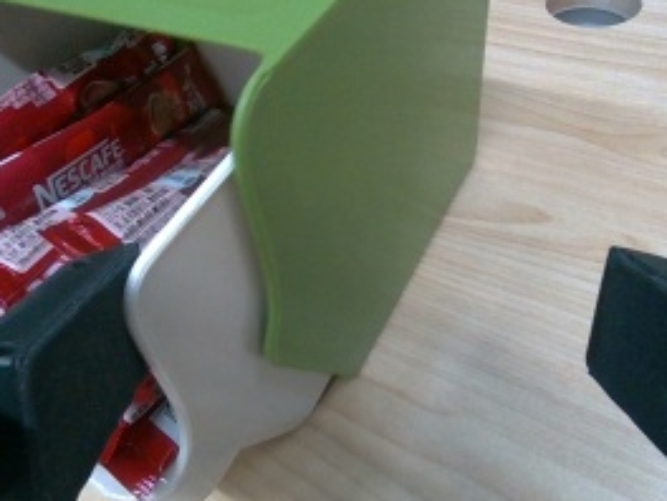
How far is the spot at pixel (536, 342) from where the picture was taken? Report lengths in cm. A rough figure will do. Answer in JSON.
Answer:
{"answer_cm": 20}
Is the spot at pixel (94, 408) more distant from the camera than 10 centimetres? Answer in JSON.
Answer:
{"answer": false}
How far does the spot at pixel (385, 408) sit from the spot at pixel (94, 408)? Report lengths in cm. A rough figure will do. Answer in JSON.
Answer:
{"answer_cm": 13}
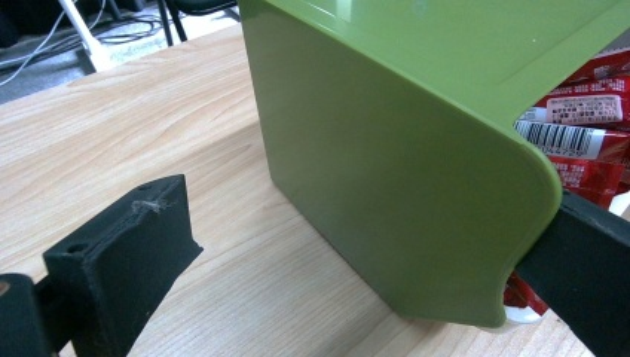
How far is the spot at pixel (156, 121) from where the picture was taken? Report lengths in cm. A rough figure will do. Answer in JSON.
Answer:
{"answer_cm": 27}
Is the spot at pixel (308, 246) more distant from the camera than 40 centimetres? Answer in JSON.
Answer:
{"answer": false}
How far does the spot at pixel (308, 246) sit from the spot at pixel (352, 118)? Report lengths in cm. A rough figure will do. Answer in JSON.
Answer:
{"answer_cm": 11}
